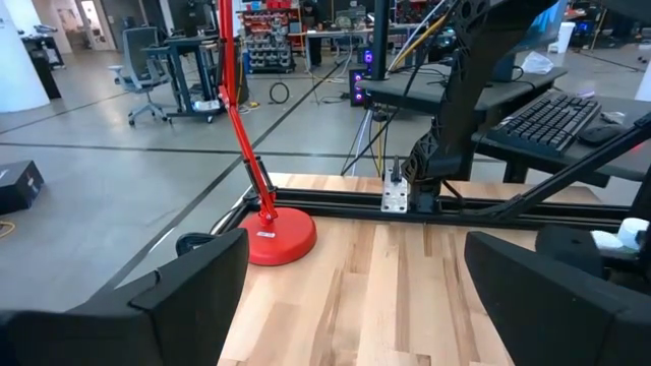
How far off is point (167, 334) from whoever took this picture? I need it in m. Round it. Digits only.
0.06
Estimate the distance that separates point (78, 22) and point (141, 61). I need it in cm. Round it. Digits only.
310
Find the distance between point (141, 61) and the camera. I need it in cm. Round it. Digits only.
369
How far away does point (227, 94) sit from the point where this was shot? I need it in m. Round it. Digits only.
0.57
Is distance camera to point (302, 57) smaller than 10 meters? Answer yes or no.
yes
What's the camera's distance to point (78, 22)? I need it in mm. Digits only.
5511
